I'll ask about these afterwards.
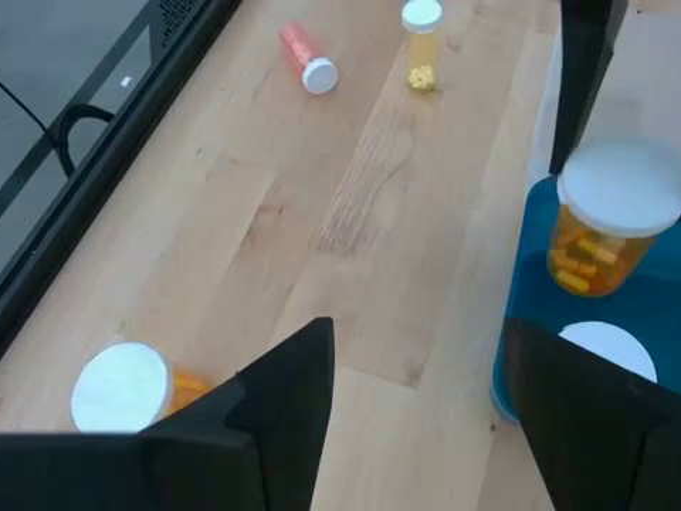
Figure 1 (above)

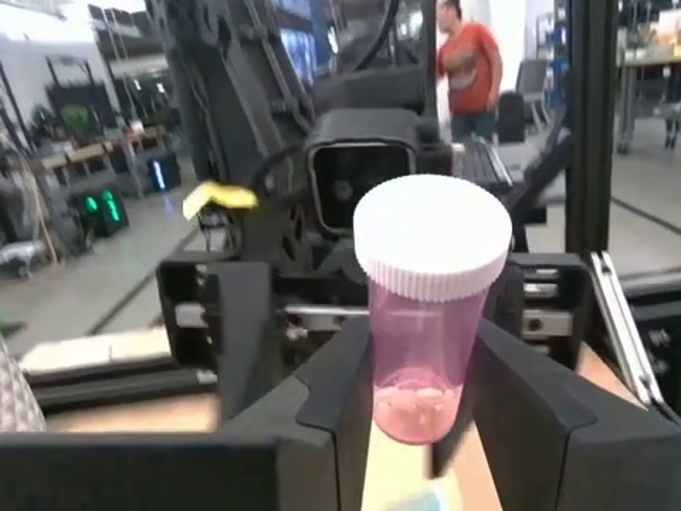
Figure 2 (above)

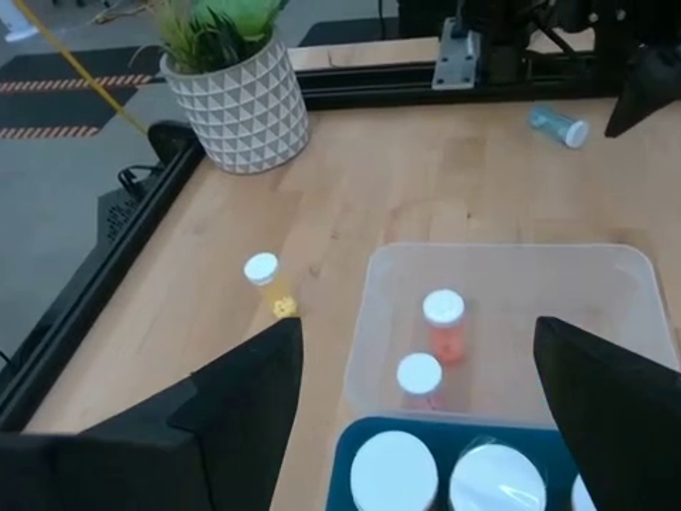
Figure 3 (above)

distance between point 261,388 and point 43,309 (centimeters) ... 199.9
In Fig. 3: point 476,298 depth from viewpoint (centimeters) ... 35.9
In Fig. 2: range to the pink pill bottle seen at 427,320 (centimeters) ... 7.8
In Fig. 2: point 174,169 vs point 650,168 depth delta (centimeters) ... 170.0
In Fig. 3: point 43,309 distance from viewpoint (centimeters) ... 176.1
